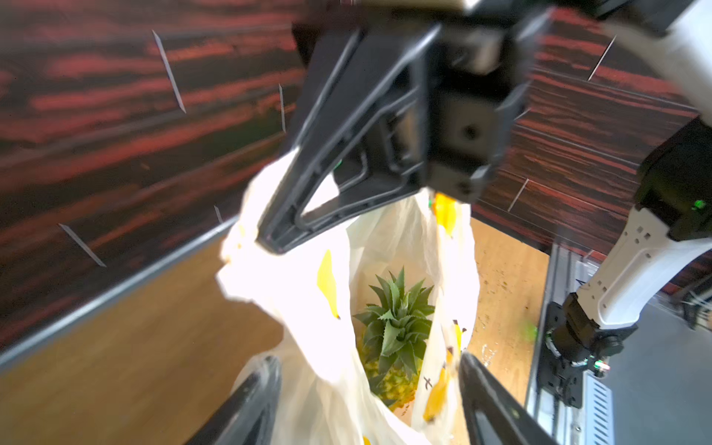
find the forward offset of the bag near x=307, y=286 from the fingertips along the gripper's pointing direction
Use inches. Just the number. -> 0.8
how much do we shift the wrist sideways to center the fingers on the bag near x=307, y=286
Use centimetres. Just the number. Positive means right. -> -2.4
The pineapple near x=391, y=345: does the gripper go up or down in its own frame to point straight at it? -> down
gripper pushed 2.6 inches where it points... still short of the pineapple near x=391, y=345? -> Yep.
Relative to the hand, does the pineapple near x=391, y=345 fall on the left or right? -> right
